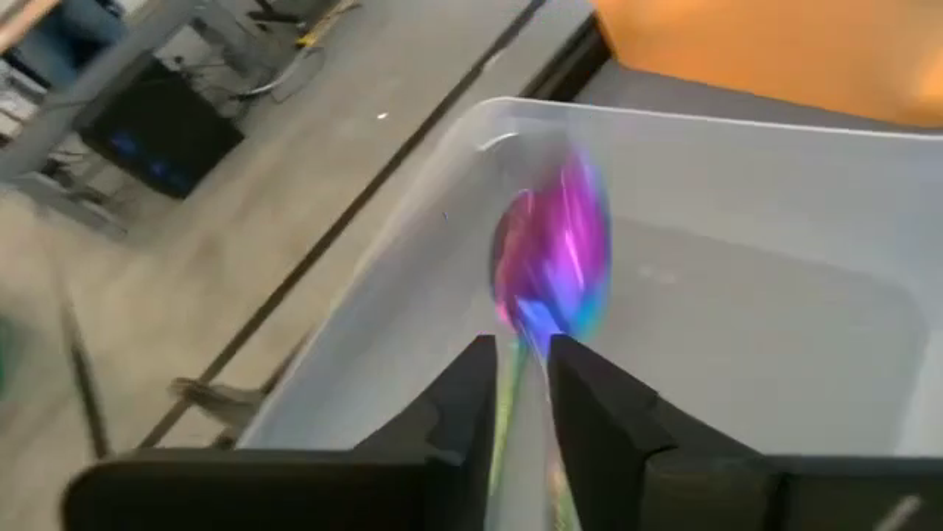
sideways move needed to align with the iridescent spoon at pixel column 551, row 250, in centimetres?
Right: 1.6 centimetres
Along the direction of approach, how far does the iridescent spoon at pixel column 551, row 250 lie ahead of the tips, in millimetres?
63 millimetres
